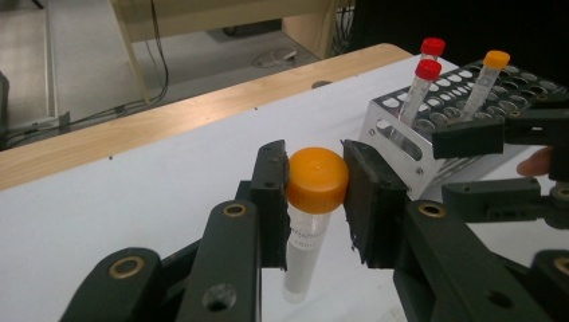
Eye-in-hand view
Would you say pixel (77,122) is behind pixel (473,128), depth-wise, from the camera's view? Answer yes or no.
yes
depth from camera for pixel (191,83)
~68.4 in
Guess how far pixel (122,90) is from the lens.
~66.2 in
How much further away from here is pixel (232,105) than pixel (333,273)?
~8.1 in
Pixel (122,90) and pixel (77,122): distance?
~13.1 in
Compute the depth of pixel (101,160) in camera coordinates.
~13.5 in
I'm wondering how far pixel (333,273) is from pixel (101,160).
~11.5 in
